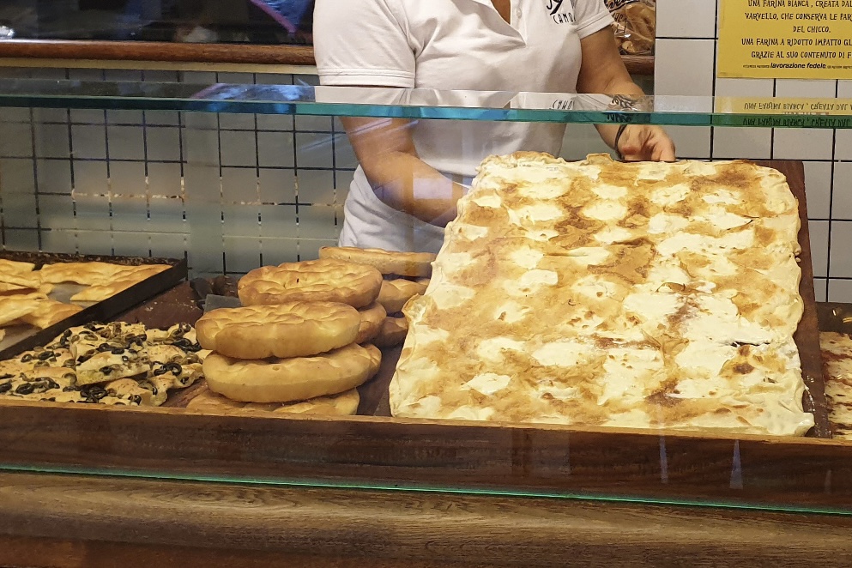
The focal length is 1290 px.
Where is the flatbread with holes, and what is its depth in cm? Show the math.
Location: (613, 300)
Edges: (404, 311), (795, 287)
Size in the image = √((795 − 404)² + (311 − 287)²) = 392 px
Physical size ≈ 41.2 cm
Distance from the camera = focal length × physical size ÷ size in the image = 1290 × 41.2 ÷ 392 = 135.6 cm
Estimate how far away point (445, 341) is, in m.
1.34
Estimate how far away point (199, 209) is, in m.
1.50
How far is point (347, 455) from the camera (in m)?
1.28
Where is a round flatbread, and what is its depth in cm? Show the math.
Location: (292, 374)
Edges: (208, 383), (377, 367)
Size in the image = √((377 − 208)² + (383 − 367)²) = 170 px
Physical size ≈ 17.5 cm
Distance from the camera = focal length × physical size ÷ size in the image = 1290 × 17.5 ÷ 170 = 132.8 cm
